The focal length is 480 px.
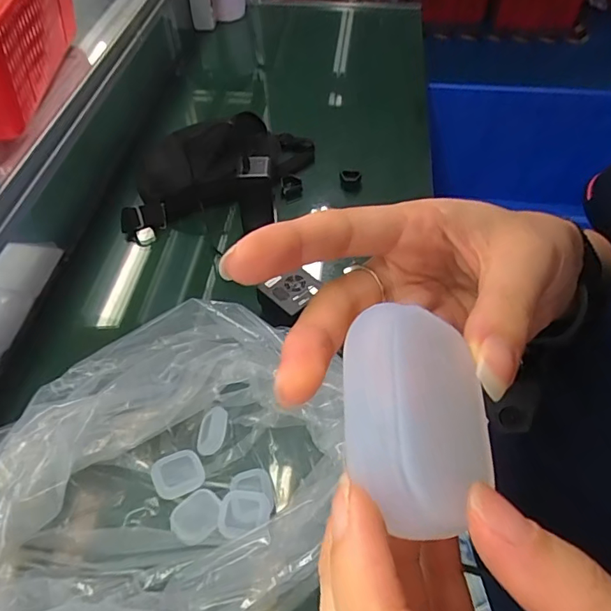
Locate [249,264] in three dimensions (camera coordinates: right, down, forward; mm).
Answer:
(-15, -11, 130)

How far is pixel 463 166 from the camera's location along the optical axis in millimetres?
1273

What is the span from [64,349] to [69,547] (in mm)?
592

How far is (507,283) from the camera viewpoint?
0.148 meters

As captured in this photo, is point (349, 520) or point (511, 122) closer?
point (349, 520)

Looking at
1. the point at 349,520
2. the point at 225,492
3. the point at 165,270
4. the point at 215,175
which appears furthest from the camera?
the point at 165,270

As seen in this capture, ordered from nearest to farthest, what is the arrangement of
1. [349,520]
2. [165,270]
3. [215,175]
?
[349,520]
[215,175]
[165,270]

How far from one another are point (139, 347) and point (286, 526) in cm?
26.3

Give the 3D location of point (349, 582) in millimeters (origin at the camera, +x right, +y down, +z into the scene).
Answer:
(8, 50, 87)

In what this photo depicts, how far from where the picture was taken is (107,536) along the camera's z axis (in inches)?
20.50

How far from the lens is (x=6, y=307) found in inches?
28.14

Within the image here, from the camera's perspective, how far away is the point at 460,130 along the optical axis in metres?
1.214

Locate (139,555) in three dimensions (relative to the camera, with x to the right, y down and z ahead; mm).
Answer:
(-176, 266, 512)

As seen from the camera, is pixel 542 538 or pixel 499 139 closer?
pixel 542 538

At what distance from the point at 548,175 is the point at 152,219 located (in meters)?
1.045

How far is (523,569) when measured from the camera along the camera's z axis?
9.8 cm

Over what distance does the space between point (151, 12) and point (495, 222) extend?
2.305 ft

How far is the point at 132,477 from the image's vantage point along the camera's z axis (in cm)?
58.0

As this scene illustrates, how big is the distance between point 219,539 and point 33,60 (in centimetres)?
51.7

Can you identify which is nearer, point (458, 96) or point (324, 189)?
point (324, 189)

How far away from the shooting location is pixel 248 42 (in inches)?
54.26

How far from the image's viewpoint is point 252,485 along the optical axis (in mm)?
558

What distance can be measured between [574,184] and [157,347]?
3.947 feet
